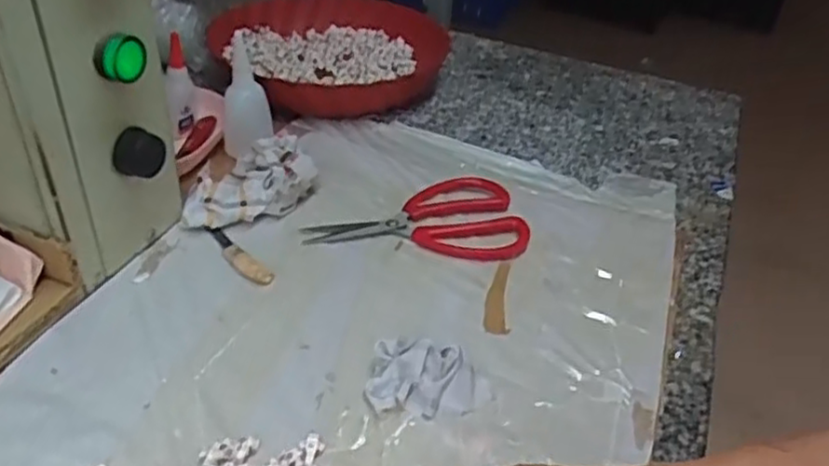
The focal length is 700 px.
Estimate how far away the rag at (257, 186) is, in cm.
53.4
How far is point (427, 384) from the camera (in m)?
0.384
